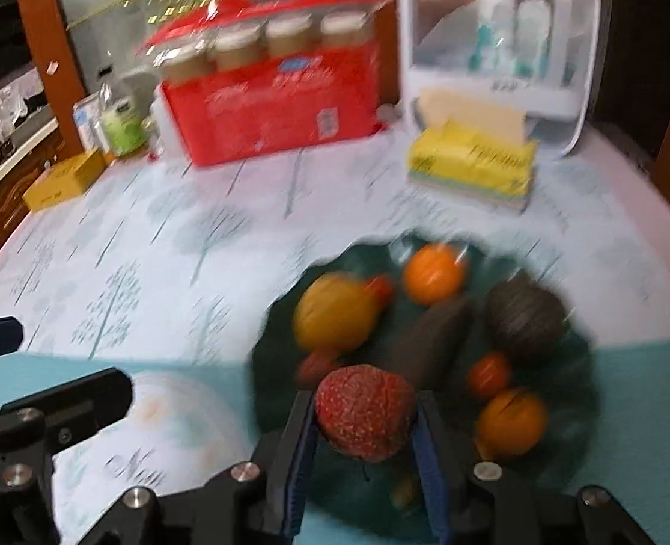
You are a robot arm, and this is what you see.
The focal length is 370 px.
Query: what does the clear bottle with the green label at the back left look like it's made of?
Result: clear plastic or glass
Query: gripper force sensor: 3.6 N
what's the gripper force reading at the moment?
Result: 3.6 N
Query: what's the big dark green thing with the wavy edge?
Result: a plate or shallow bowl
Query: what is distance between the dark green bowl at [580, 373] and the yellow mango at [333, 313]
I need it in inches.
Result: 6.8 in
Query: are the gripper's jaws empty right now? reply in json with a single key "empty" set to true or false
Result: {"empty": false}
